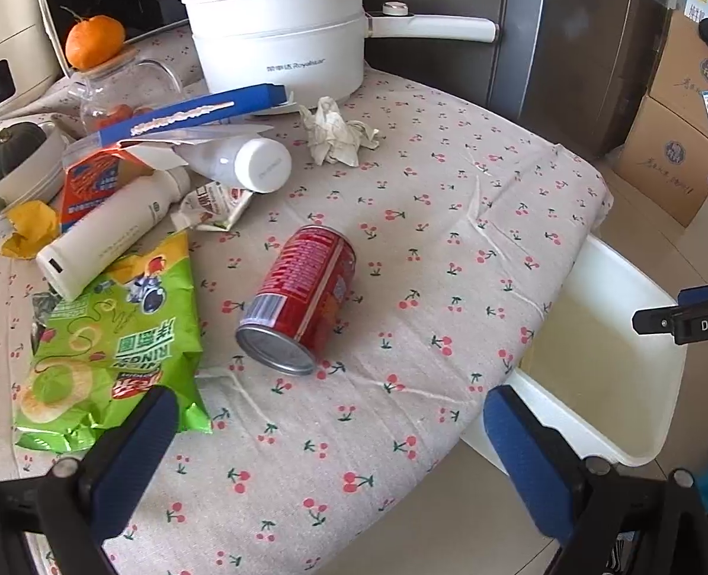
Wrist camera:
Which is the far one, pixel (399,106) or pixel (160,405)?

Pixel (399,106)

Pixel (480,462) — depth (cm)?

46.2 centimeters

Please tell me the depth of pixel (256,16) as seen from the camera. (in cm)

28.8 centimeters

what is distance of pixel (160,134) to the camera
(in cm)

22.5 centimeters

